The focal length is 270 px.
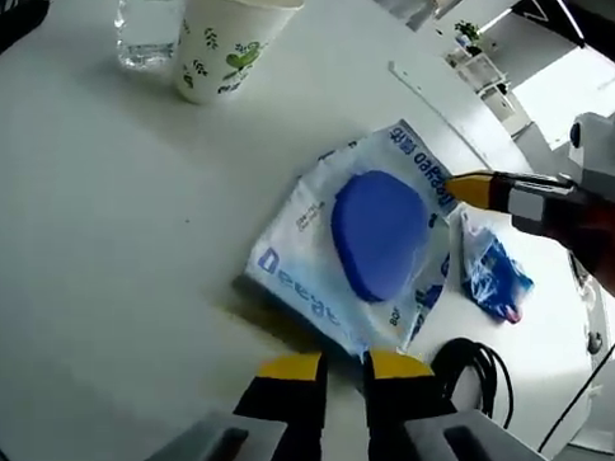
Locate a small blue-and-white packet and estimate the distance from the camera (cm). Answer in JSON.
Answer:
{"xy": [494, 272], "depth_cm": 24.3}

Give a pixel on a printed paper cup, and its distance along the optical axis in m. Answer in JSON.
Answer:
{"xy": [226, 33], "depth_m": 0.105}

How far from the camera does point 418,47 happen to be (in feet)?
1.863

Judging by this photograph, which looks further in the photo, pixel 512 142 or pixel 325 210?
pixel 512 142

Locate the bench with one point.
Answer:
(59, 249)

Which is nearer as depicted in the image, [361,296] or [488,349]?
[361,296]

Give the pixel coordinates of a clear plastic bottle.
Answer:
(154, 0)

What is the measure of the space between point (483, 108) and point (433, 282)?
0.844m

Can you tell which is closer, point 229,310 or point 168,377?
point 168,377

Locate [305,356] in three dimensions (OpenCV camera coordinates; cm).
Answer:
(-0.2, 5.1, 10.0)

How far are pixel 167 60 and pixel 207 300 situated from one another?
0.174 metres

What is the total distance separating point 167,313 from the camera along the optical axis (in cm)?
10.3

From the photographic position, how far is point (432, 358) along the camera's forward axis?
0.165m

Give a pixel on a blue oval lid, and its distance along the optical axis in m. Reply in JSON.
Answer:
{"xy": [364, 236], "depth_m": 0.163}

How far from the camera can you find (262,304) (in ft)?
0.416

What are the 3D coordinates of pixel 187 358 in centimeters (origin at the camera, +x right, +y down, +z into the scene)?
(-5.4, 5.5, 9.9)

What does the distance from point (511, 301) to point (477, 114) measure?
0.558 metres

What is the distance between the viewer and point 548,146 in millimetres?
1036

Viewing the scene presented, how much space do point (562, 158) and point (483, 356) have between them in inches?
128.83

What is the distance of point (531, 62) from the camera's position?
102.50 inches

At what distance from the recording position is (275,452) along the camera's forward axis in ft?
0.162

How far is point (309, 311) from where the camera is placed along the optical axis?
0.127 meters
